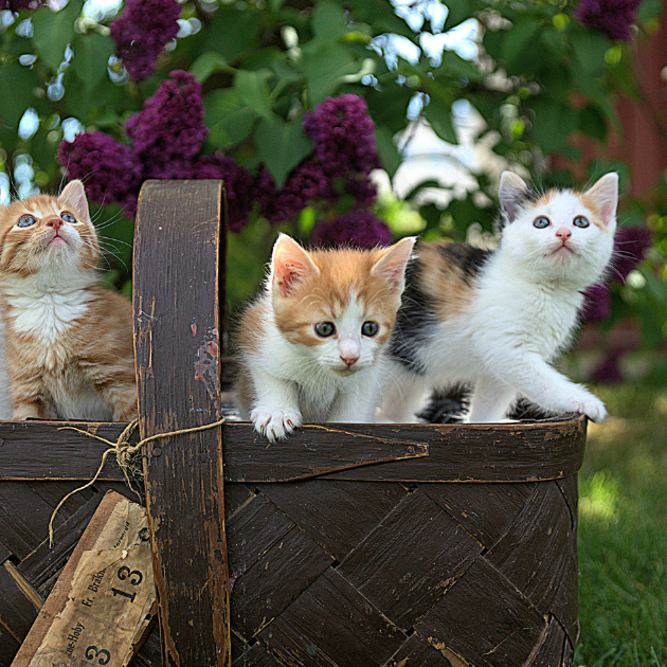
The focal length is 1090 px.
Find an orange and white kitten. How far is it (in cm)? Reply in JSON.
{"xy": [57, 307], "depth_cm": 66.6}
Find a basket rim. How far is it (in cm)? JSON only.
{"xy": [82, 451], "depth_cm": 59.2}
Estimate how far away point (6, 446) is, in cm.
59.4
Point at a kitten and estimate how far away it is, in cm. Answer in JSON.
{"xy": [503, 306], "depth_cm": 68.9}
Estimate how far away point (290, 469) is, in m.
0.588
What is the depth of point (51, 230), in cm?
64.7
